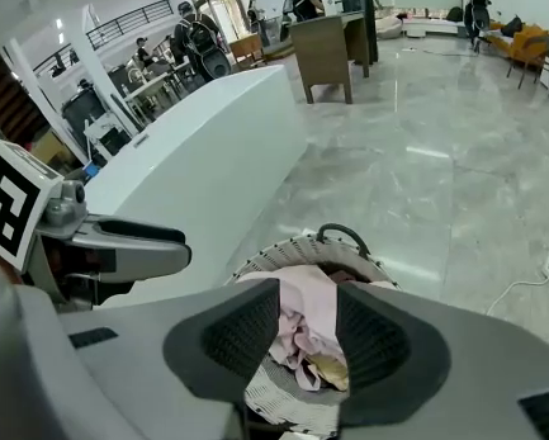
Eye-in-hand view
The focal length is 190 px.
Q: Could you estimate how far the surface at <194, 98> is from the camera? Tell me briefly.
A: Close to 1129 millimeters.
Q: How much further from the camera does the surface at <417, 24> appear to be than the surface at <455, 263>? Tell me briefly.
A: 1640 millimeters, approximately.
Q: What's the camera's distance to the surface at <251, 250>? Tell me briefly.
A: Roughly 964 millimeters.
